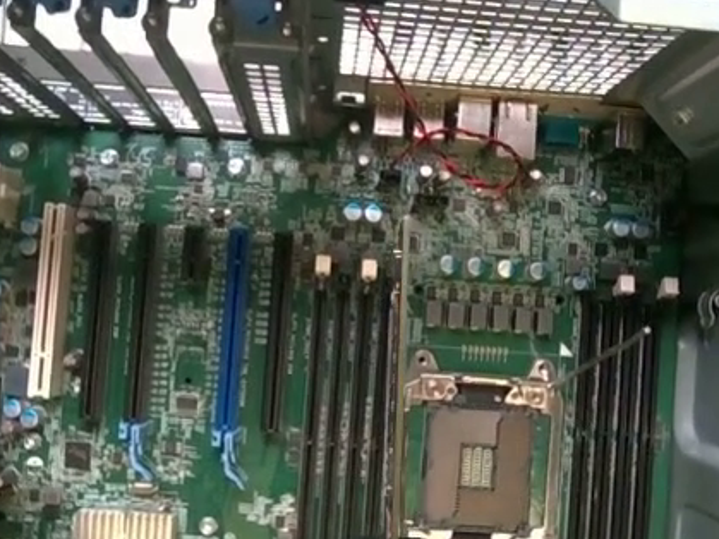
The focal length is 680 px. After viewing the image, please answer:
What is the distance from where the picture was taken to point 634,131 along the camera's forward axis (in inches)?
11.90

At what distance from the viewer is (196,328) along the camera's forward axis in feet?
1.01

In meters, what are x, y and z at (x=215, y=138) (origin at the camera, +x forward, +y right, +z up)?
(0.316, -0.067, 0.061)

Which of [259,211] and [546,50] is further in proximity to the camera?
[259,211]

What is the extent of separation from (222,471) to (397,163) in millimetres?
164

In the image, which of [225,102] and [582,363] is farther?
[582,363]

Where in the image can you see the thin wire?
[465, 175]

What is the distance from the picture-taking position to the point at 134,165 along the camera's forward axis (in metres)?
0.31

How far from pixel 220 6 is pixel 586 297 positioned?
0.681 feet

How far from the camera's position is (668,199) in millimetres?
327

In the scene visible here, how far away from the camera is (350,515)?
304 millimetres

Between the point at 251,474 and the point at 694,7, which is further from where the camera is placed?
the point at 251,474

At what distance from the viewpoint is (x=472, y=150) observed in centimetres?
31.3

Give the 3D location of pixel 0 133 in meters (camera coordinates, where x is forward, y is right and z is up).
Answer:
(0.309, -0.167, 0.063)

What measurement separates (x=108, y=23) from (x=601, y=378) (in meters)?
0.25

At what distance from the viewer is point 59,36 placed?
8.55 inches

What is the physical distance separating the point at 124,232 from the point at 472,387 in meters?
0.18

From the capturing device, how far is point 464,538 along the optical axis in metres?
0.31
